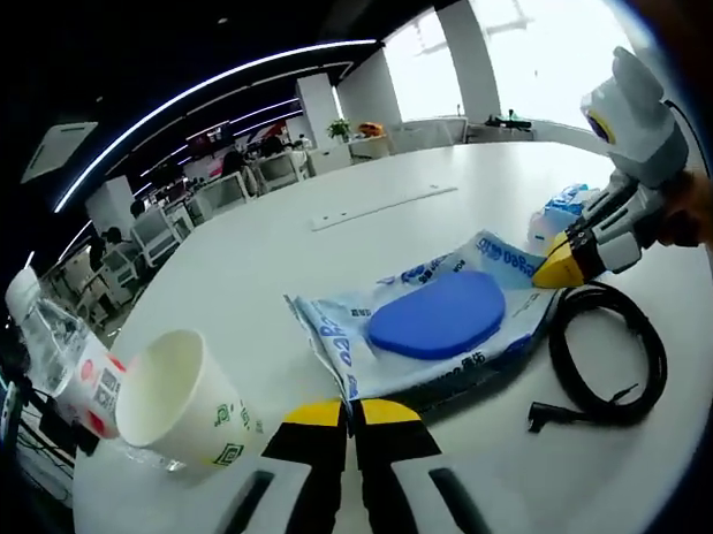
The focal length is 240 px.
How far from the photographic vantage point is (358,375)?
123 millimetres

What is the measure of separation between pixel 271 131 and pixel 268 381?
5.390m

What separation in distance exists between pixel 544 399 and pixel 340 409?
0.416ft

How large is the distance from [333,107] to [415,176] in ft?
16.460

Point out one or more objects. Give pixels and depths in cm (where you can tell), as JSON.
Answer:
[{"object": "paper cup", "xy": [176, 402]}, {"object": "wet-wipe pack", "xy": [424, 327], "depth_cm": 15.5}, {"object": "water bottle", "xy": [61, 367]}, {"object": "large white table", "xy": [338, 241], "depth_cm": 35.2}, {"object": "coiled black cable", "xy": [602, 367]}]

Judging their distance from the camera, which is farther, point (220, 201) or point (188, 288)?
point (220, 201)

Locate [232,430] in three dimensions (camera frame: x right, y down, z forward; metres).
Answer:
(-0.062, 0.079, 0.088)

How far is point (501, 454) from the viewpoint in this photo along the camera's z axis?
8.5 centimetres

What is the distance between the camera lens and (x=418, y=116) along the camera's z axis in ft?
10.731

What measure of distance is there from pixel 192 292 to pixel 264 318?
0.202m

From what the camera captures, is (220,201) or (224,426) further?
(220,201)

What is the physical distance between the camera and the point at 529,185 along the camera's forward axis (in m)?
0.413

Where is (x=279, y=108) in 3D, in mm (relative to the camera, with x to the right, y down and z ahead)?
(-1605, -3347, 4135)

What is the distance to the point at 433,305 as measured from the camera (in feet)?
0.561

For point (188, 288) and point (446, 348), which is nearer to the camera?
point (446, 348)

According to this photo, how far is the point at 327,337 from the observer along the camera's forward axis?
136 millimetres

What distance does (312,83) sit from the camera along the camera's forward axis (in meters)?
3.951

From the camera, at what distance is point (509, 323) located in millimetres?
142
